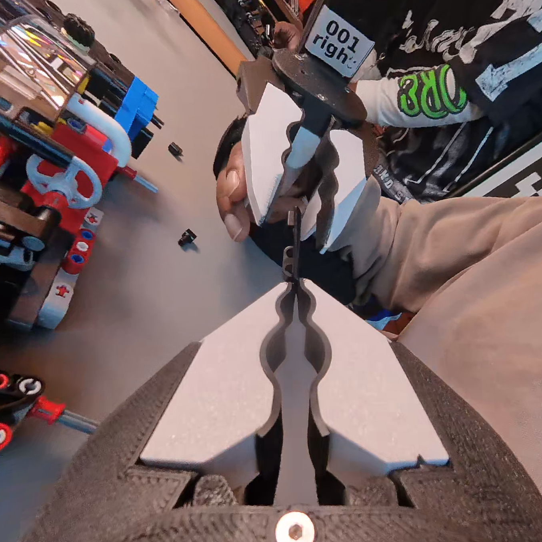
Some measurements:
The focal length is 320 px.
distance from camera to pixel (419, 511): 0.049 m
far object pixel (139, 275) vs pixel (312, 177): pixel (312, 177)
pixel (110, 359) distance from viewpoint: 0.155 m
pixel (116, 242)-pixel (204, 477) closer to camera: pixel (204, 477)
